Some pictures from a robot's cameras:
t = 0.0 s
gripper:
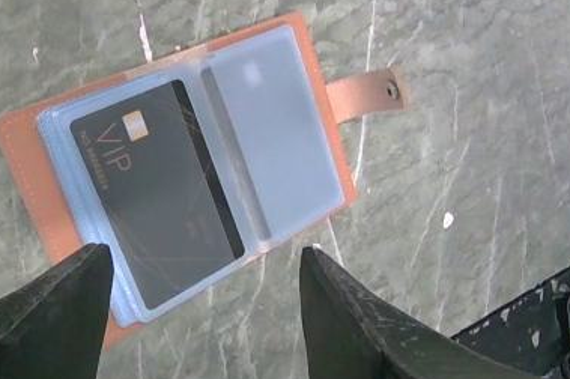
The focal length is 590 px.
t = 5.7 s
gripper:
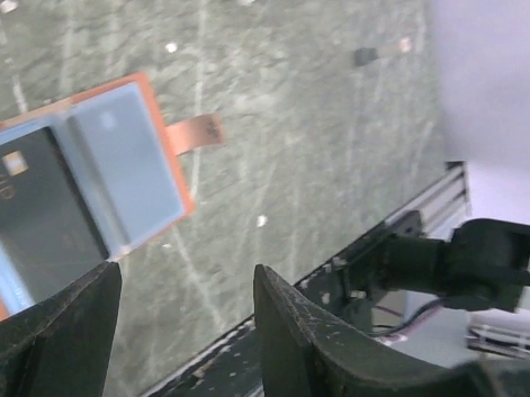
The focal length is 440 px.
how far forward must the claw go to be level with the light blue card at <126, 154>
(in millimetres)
127
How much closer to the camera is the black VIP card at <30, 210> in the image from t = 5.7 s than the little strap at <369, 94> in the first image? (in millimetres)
63
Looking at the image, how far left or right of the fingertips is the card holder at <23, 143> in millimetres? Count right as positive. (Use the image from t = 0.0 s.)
-82
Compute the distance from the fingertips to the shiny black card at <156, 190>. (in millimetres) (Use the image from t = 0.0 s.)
105
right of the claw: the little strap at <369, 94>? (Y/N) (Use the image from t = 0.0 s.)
Y
